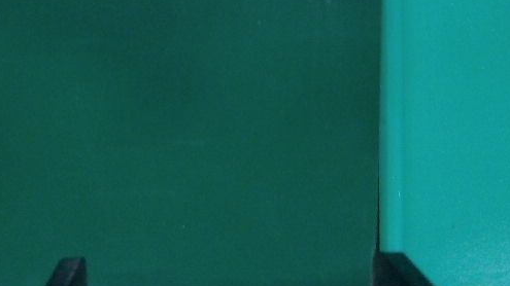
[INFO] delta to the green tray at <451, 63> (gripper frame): Right 12.2 centimeters, up 6.3 centimeters and forward 9.7 centimeters
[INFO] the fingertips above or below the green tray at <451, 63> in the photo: Below
